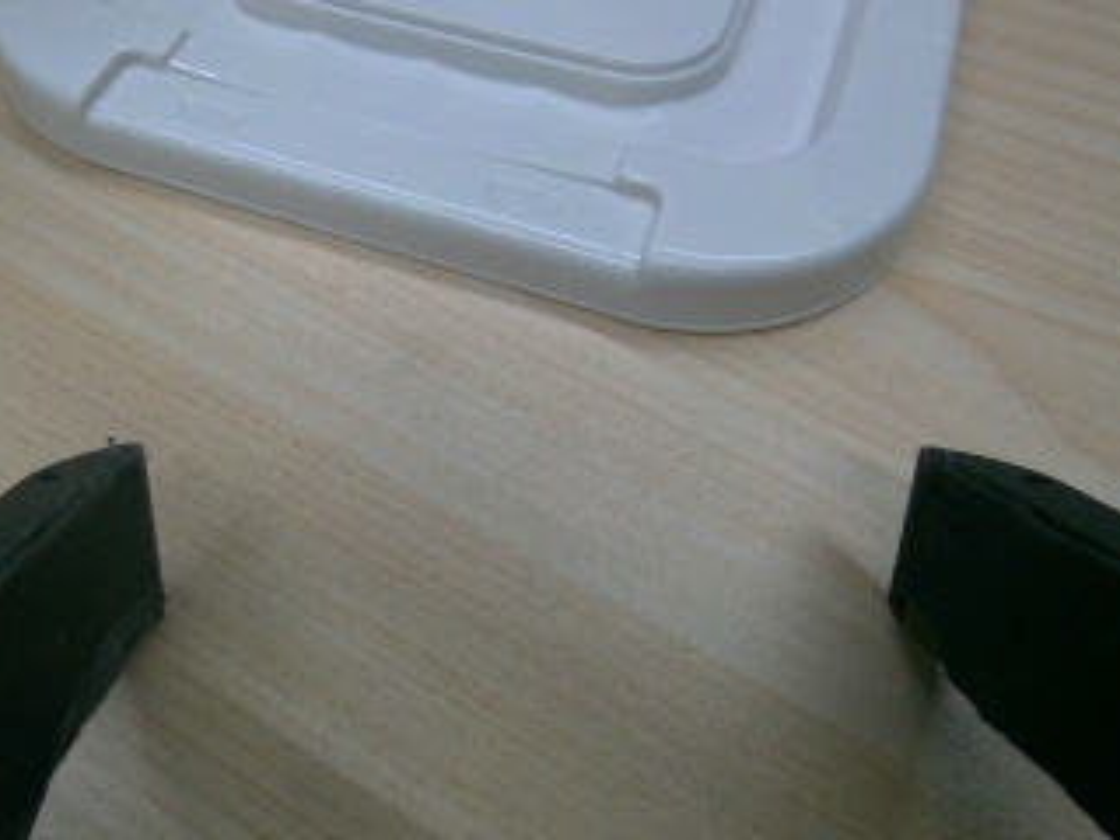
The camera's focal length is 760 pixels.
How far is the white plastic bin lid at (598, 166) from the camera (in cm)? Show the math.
Real span ≈ 13.1 cm
Edge pixels: (113, 166), (932, 166)
Apparent span = 932 - 113 = 819 px
Depth = focal length * real span / apparent span = 760 * 13.1 / 819 = 12.2 cm
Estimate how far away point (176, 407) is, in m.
0.11
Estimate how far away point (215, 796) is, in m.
0.09
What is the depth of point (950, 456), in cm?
7.6
